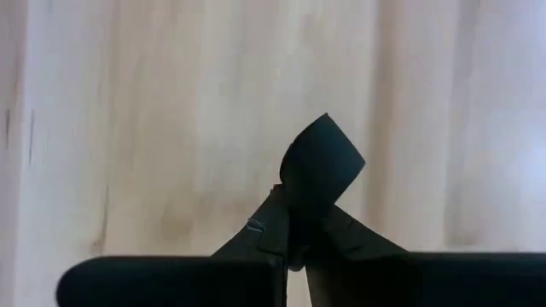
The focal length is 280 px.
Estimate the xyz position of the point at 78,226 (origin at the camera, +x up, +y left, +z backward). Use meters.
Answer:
(-0.039, 0.099, -0.141)

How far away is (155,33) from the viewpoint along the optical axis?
138mm

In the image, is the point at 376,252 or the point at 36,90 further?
the point at 36,90

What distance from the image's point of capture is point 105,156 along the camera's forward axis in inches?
5.51

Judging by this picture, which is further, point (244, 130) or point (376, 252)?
point (244, 130)

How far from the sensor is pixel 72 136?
5.51 inches

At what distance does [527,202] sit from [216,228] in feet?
0.513

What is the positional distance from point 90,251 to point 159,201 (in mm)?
45

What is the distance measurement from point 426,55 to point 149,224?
0.535 ft

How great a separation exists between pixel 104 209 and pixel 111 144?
0.109ft

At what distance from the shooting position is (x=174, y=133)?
5.48 inches

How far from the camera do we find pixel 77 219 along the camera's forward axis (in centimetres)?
14.1

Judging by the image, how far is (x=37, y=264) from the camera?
14.1 centimetres

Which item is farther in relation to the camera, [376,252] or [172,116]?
[172,116]

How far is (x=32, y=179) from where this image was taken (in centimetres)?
14.0

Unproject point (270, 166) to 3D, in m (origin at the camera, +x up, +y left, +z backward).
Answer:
(-0.008, 0.001, -0.139)

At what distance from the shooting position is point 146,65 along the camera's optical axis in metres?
0.139
